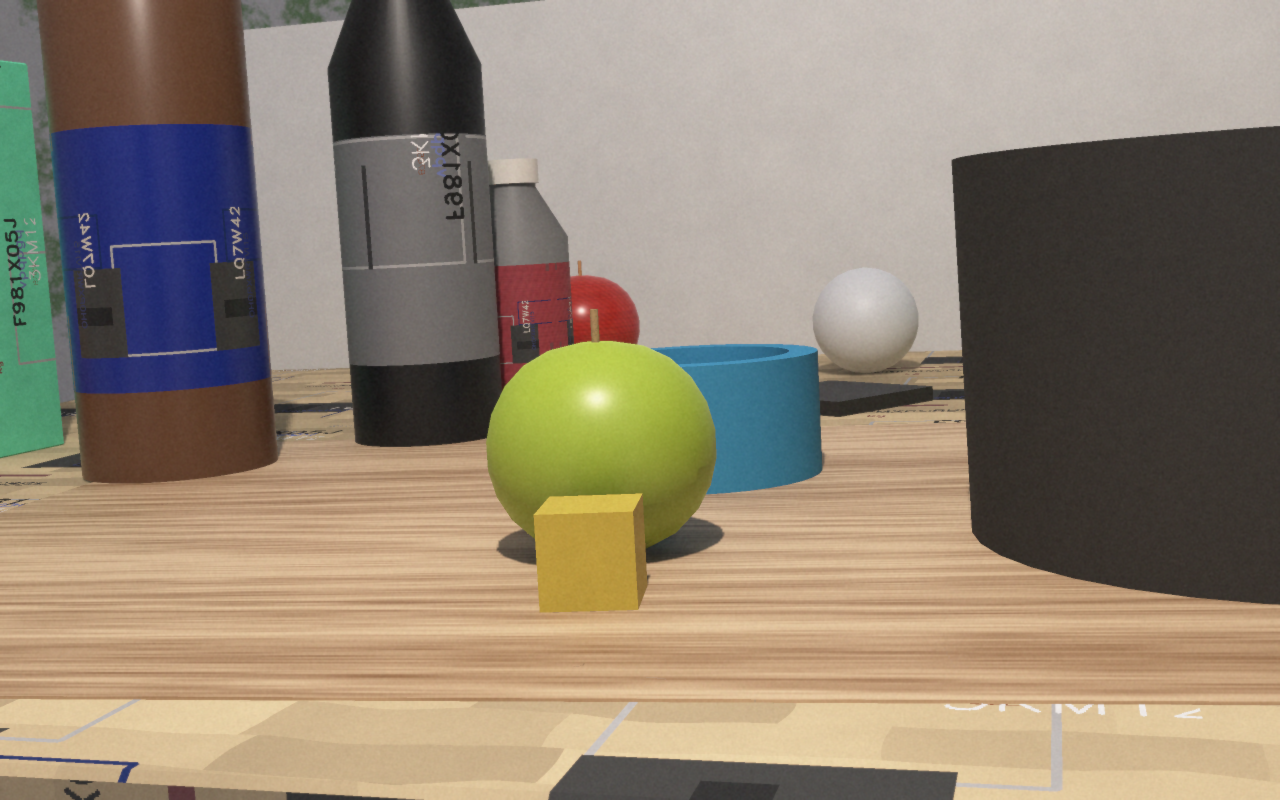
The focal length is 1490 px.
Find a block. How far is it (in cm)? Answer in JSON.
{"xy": [591, 553], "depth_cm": 39.0}
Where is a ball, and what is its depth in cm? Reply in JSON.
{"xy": [865, 320], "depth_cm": 93.0}
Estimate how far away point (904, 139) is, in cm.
108.6
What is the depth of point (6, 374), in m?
0.774
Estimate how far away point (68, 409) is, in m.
1.006
